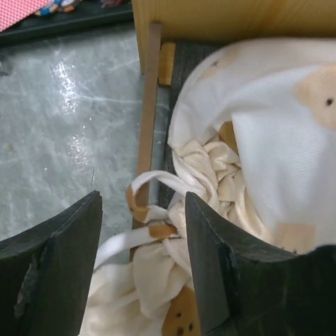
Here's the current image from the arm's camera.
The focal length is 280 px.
[INFO] gap fingertips the side rail near 147,116: 6.7 cm.
